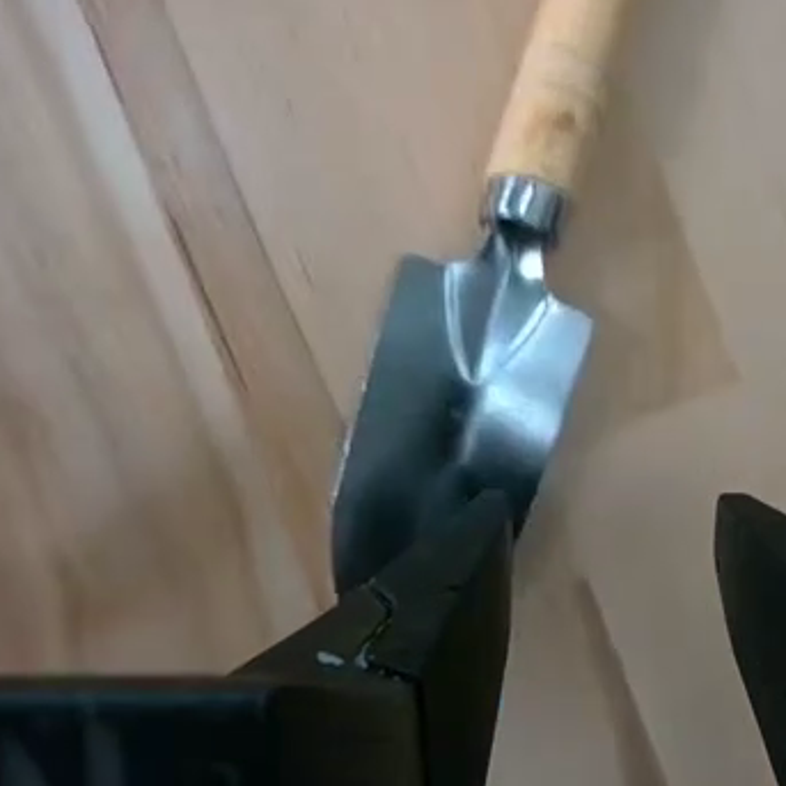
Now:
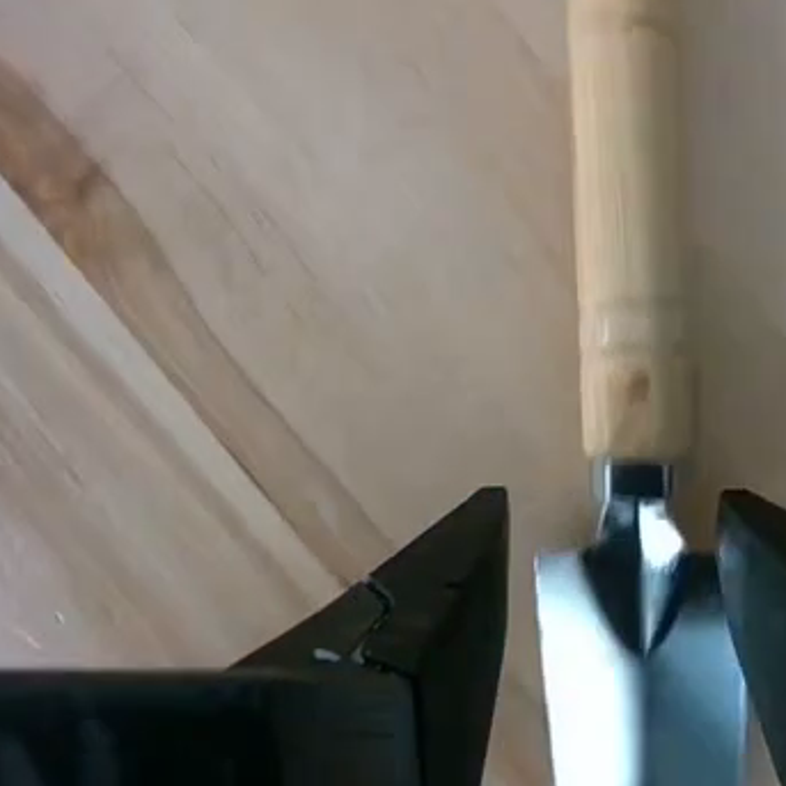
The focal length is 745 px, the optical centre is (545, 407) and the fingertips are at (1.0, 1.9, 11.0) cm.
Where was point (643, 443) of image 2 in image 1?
[553, 170]
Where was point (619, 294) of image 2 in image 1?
[571, 42]
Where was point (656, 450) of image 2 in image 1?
[562, 180]
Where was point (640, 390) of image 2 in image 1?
[566, 124]
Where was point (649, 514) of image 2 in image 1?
[523, 262]
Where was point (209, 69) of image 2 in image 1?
out of view
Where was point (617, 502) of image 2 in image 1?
[498, 236]
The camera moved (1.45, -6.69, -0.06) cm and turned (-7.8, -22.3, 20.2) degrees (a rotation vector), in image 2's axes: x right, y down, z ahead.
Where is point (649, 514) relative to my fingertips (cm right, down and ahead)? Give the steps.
Same point in image 1: (523, 262)
Lens distortion: small
Corrected for the turn = (523, 262) rotated by (7.8, 22.3, -20.2) degrees = (749, 108)
Parallax in y = 108 - 514 = -406 px
Pixels from centre = 108 - 407 = -299 px
Depth = (focal length × move down - pixels from centre × move ahead) / parallax = (745 × (-6.69) - (-299) × (-0.06)) / (-406) = (-4984.05 - 17.94) / (-406) = -5001.99 / (-406) = 12.3 cm
Right of the camera = (x - centre x) × depth / focal length = (649 - 545) × 12.3 / 745 = 1.7 cm
Down from the camera = (y - centre y) × depth / focal length = (514 - 407) × 12.3 / 745 = 1.8 cm
Offset = (right, down, depth) - fingertips = (1.7, 1.8, 12.3) - (1.0, 1.9, 11.0) = (0.7, -0.1, 1.3) cm
Between the fingers? maybe
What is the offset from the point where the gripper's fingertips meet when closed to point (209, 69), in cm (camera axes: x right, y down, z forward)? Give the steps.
Same point in image 1: out of view, so can't triangulate
Depth ≈ 13.8 cm
Right of the camera = (x - centre x) × depth / focal length = (209 - 545) × 13.8 / 745 = -6.2 cm
Down from the camera = (y - centre y) × depth / focal length = (69 - 407) × 13.8 / 745 = -6.3 cm
Offset = (right, down, depth) - fingertips = (-6.2, -6.3, 13.8) - (1.0, 1.9, 11.0) = (-7.2, -8.2, 2.8) cm
Between the fingers? no
